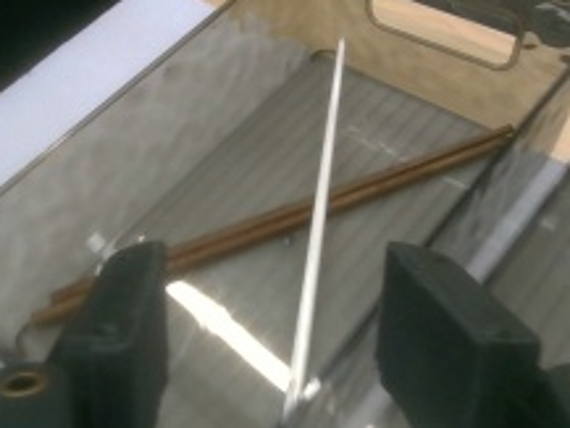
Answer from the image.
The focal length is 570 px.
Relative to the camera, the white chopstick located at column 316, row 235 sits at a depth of 284 millimetres.
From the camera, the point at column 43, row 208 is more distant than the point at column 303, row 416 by 86 millimetres.
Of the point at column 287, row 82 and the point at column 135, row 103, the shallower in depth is the point at column 135, row 103.
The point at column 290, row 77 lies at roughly 360 millimetres from the camera.
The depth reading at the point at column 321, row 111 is 340 millimetres.
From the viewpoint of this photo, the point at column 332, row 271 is 276 millimetres away.
